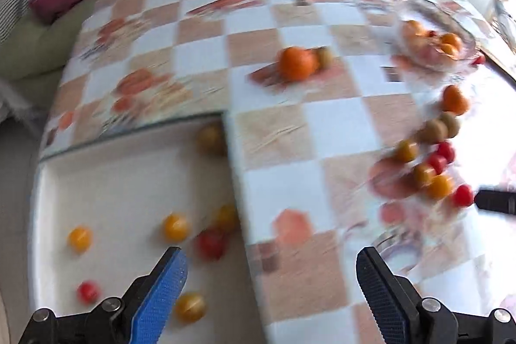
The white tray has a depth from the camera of 22.2 centimeters.
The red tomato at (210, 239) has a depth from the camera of 18.7 centimeters.
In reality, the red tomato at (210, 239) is 2.2 centimeters wide.
